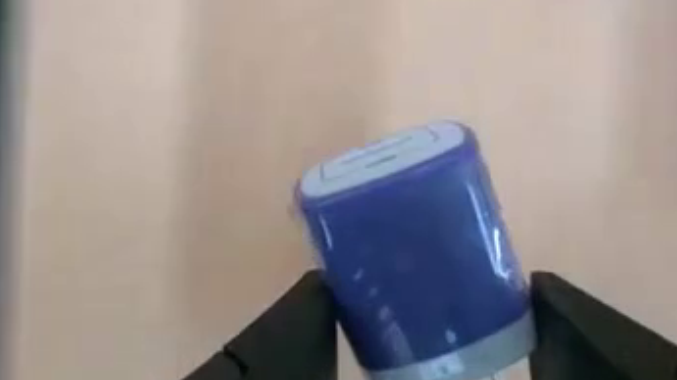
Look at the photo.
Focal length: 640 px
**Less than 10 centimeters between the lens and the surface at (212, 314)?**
no

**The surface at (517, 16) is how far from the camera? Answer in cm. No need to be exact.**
about 16 centimeters

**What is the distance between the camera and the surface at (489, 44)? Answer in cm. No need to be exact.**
about 16 centimeters

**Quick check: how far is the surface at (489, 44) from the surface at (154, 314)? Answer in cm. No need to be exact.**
about 10 centimeters

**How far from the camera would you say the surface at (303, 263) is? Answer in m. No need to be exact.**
about 0.16 meters

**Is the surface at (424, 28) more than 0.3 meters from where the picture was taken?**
no

